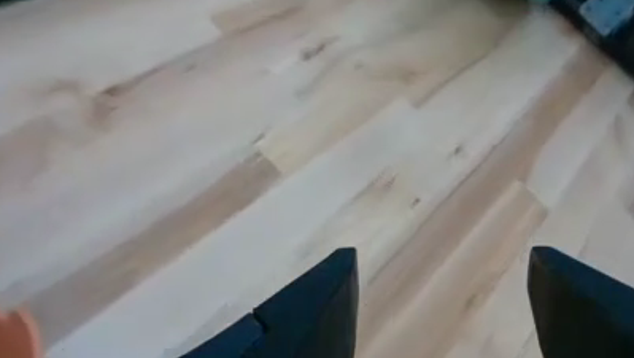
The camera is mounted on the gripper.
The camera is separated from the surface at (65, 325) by 0.310 meters.
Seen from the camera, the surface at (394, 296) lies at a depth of 0.371 meters.
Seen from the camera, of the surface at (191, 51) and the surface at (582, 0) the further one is the surface at (582, 0).
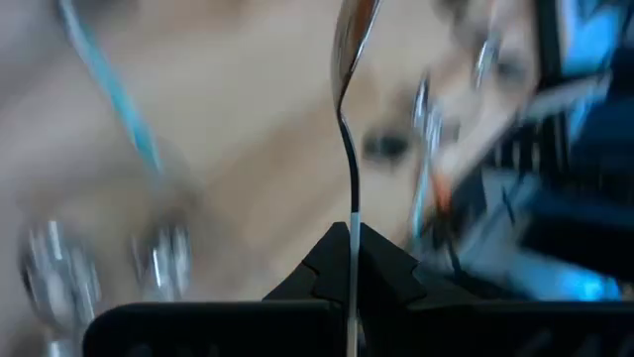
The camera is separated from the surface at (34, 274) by 0.201 meters.
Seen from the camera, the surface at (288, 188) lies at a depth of 0.311 meters.
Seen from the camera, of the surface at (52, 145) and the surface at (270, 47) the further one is the surface at (270, 47).
